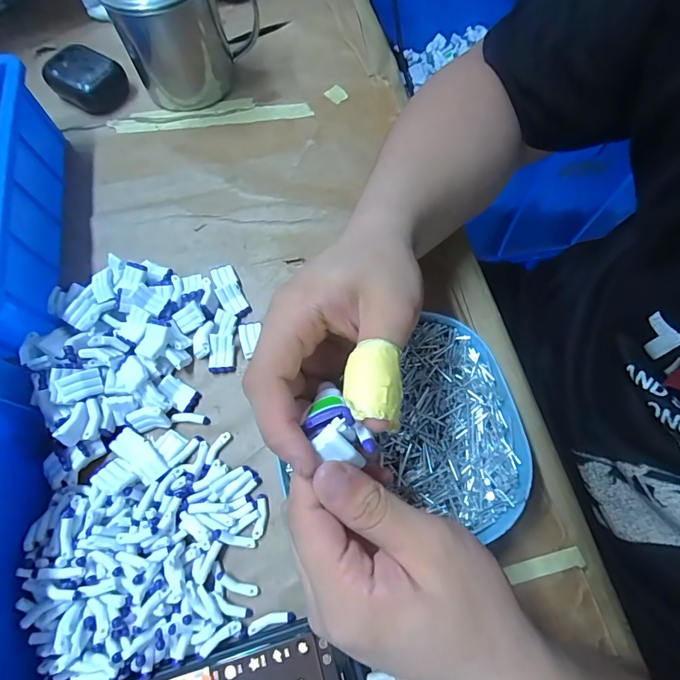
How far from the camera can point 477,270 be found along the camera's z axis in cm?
32.9

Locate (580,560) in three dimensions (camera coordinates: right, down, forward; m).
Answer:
(0.141, 0.129, 0.248)

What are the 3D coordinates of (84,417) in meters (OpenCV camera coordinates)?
(-0.165, 0.050, 0.273)

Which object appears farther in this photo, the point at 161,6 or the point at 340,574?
the point at 161,6

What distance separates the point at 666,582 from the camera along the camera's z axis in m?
0.270

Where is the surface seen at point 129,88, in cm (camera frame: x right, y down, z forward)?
(-20.7, -24.8, 41.7)

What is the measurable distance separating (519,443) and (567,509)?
0.182 ft

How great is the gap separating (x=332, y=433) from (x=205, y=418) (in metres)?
0.144

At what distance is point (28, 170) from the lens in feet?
1.080

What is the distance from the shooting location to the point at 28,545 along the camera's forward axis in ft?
0.804

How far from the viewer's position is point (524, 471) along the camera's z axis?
244 mm

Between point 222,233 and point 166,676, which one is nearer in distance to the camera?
point 166,676

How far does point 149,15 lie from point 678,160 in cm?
37.2

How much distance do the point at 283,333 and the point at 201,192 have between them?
23.8 centimetres

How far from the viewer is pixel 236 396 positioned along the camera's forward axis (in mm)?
294

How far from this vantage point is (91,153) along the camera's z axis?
391mm

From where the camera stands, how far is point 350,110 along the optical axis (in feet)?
1.274

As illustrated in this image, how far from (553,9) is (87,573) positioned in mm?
438

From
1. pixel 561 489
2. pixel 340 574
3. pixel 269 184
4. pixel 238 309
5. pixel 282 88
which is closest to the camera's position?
pixel 340 574

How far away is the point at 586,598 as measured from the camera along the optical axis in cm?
24.2

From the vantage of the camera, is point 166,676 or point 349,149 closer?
point 166,676

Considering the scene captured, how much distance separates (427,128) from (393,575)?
0.269 meters

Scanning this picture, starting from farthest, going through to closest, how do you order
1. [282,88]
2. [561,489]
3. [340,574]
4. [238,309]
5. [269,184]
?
1. [282,88]
2. [269,184]
3. [238,309]
4. [561,489]
5. [340,574]
